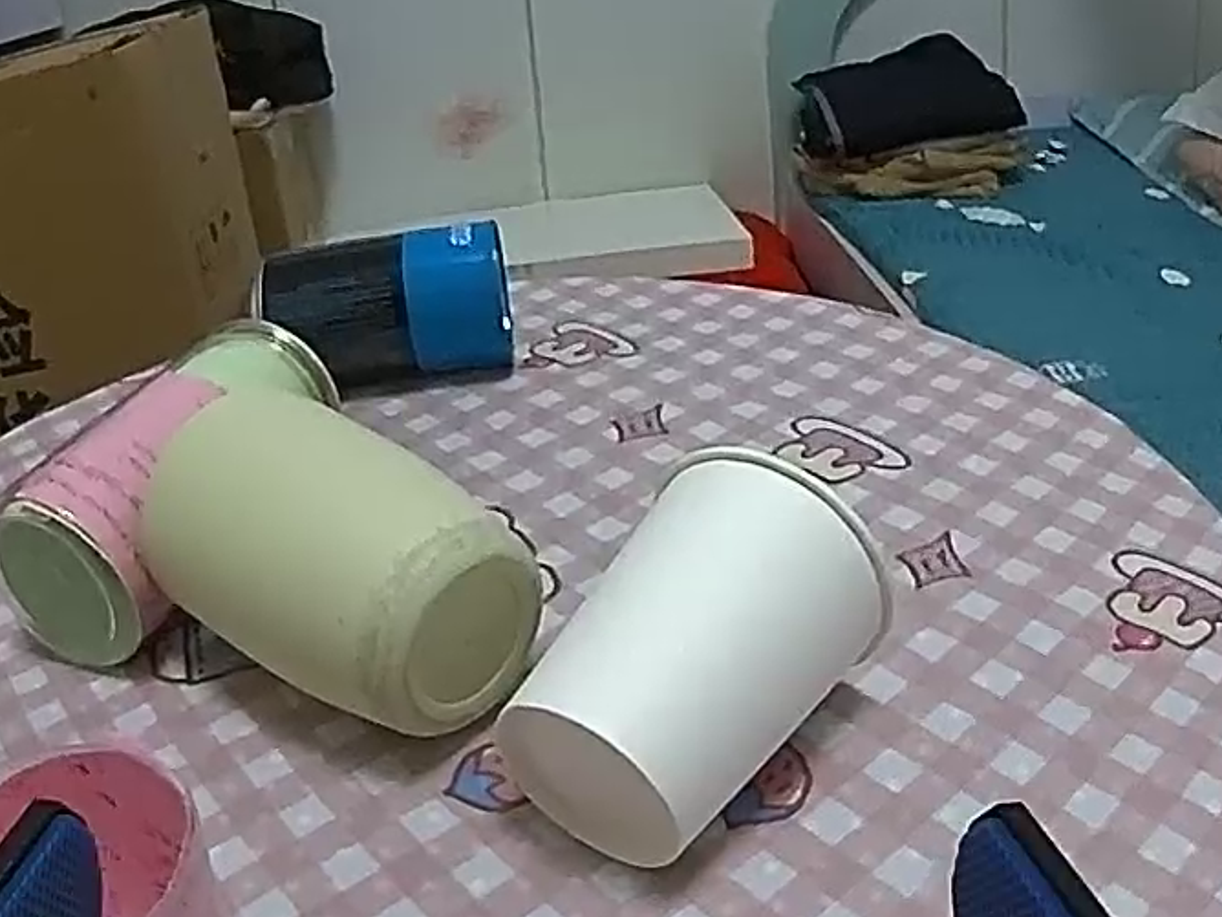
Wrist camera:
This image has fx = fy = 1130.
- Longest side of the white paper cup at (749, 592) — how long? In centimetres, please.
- A ruler laid along the white paper cup at (749, 592) would read about 10.4 cm.
